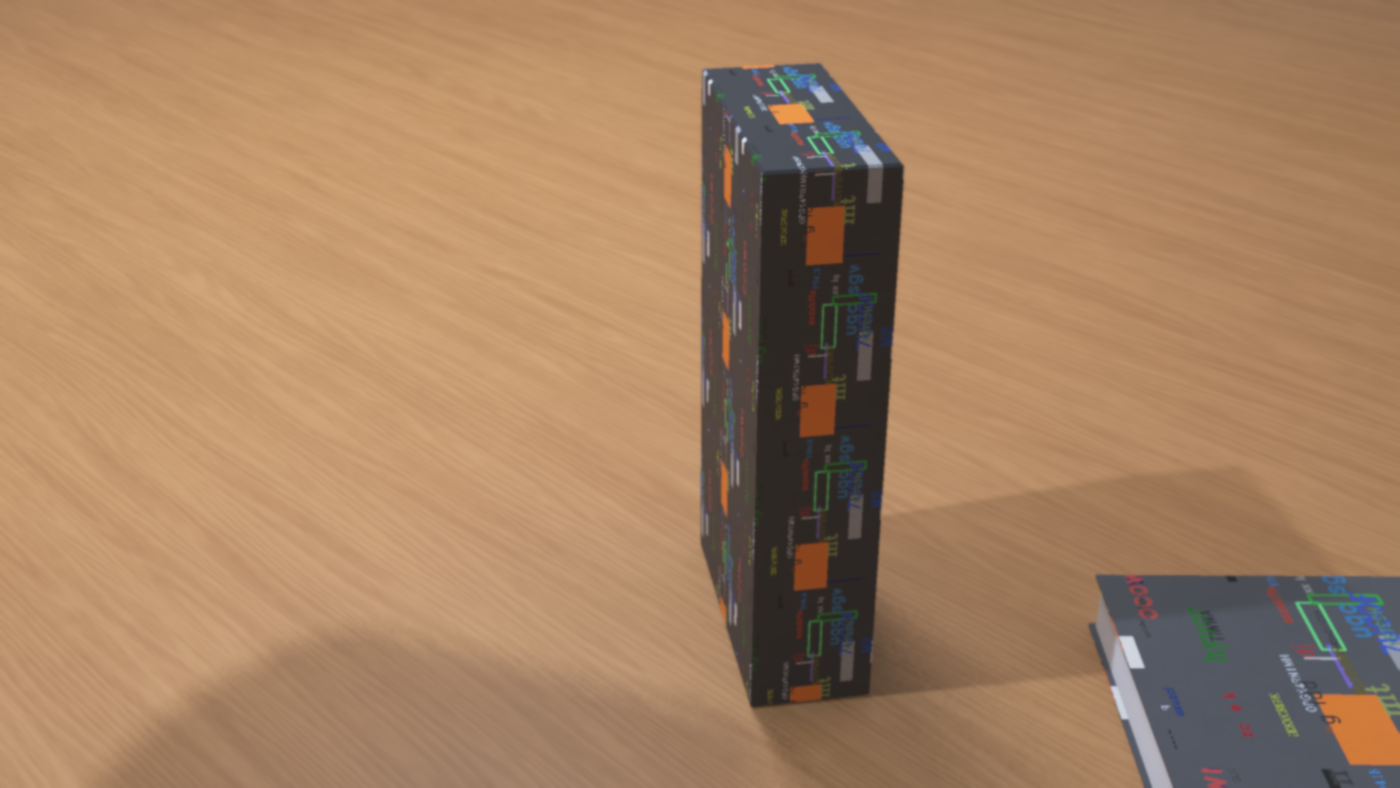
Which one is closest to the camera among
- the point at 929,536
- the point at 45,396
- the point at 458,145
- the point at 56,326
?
the point at 929,536

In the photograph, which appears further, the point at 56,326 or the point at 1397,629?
the point at 56,326

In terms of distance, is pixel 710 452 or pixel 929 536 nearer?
pixel 710 452

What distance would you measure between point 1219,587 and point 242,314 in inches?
17.66

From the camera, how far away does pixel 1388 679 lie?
46.5cm

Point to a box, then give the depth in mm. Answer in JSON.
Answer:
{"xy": [795, 373], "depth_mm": 430}

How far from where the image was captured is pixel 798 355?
428mm

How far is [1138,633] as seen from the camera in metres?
0.48

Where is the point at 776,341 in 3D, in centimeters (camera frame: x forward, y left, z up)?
(42.5, -2.1, 1.4)

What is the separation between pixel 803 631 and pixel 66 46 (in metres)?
0.85

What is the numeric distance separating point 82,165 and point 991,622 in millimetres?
621

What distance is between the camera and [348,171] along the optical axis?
892 mm

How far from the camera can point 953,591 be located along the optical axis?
0.54 metres

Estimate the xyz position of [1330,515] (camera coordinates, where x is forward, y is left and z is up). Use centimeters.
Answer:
(58.0, -23.1, -4.5)

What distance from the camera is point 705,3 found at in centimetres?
121.5

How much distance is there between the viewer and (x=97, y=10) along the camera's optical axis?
119.3 cm

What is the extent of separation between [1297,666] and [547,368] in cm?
33.5

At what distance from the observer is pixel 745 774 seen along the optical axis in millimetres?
458
